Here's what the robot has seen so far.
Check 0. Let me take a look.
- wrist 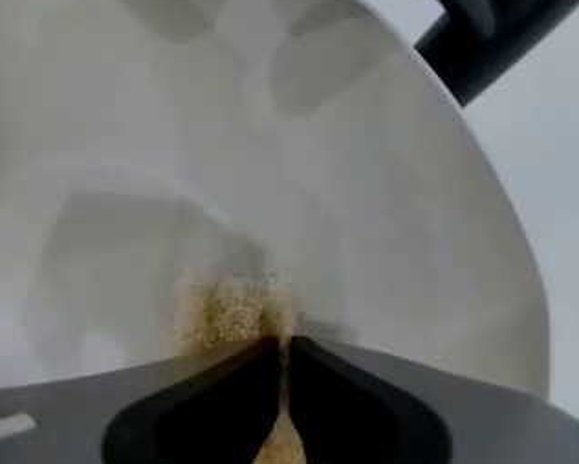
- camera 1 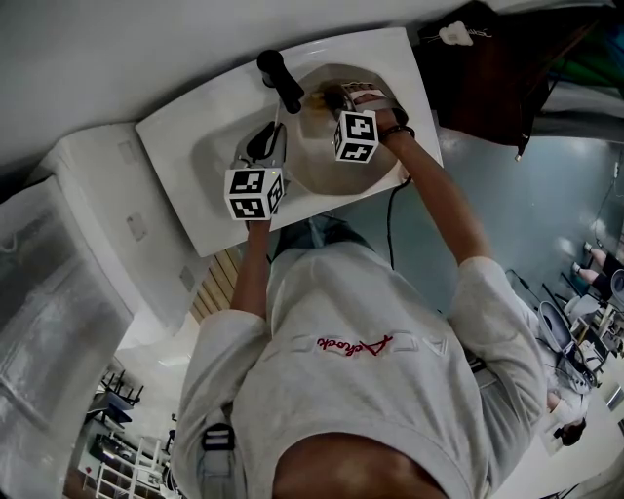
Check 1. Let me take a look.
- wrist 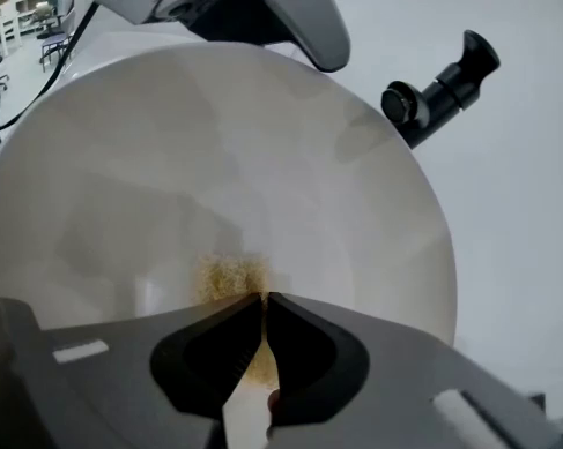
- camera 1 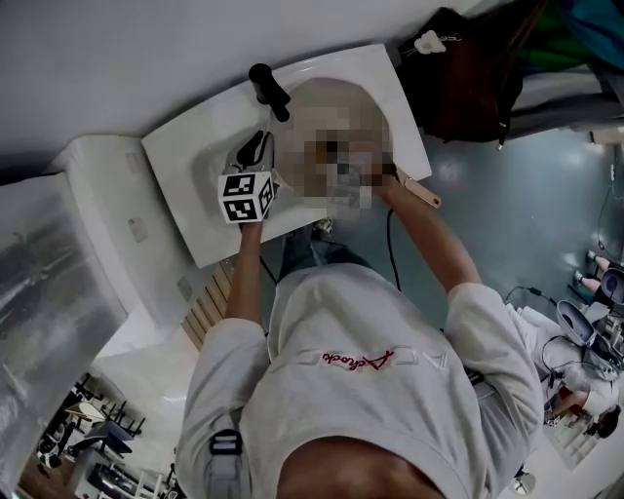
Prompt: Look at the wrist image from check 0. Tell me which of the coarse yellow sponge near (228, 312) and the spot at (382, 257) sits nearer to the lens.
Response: the spot at (382, 257)

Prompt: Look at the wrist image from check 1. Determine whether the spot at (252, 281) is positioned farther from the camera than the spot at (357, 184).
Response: no

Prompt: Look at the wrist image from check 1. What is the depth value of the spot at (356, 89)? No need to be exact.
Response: 258 mm

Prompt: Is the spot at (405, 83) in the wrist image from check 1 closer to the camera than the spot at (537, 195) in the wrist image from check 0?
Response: yes

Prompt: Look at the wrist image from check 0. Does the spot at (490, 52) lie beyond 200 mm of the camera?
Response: no

